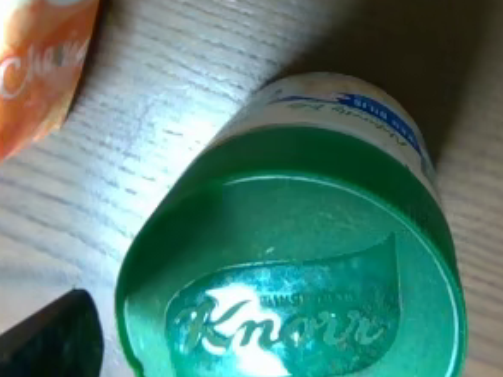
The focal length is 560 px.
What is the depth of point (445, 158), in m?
0.177
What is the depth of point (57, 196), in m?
0.194
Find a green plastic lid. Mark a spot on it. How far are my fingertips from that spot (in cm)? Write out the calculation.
Where the fingertips would meet: at (325, 330), depth: about 9.5 cm
Green plastic lid: at (291, 305), depth: about 10.0 cm
Forward = object depth - fingertip depth = 10.0 - 9.5 = 0.5 cm
Right of the fingertips: about -0.6 cm
Down from the fingertips: about -0.2 cm
Distance = sqrt(forward^2 + right^2 + down^2) = sqrt(0.5^2 + (-0.6)^2 + (-0.2)^2) = 0.8 cm
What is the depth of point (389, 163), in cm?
10.8
